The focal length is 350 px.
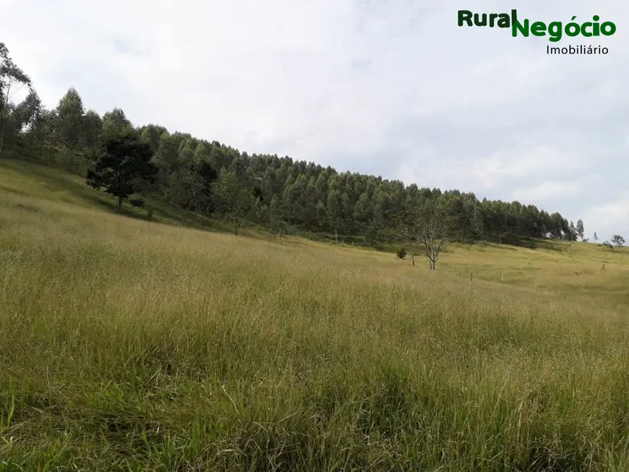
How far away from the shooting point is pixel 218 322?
3666 millimetres

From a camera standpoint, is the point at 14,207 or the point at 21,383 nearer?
the point at 21,383

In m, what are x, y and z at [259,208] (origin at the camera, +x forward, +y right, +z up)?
(73.38, -11.70, 5.81)

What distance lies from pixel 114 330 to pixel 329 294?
3.55m

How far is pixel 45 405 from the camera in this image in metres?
2.45

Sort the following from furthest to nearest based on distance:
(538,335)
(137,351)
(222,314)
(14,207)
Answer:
(14,207) > (538,335) > (222,314) > (137,351)

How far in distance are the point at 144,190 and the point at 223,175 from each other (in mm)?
12733

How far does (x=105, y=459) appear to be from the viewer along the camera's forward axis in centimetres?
199

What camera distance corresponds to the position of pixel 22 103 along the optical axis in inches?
2618

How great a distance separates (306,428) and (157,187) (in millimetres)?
69572

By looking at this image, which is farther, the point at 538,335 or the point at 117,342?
the point at 538,335

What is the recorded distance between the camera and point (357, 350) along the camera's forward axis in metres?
3.45

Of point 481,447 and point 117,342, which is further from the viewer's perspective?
point 117,342

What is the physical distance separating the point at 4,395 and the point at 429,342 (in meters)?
4.04

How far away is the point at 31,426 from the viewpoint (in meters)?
2.18

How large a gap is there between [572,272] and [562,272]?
1.01 m

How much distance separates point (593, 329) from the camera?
20.4 ft

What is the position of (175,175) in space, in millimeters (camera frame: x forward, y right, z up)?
(61312, -24601, 10735)

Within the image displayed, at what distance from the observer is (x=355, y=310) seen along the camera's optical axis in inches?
211

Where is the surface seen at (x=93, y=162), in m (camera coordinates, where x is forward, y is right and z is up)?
(40.56, -25.83, 8.62)

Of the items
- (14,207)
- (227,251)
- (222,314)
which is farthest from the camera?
(14,207)

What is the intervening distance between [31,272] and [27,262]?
877 millimetres

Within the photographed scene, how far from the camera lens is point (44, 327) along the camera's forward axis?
322 centimetres
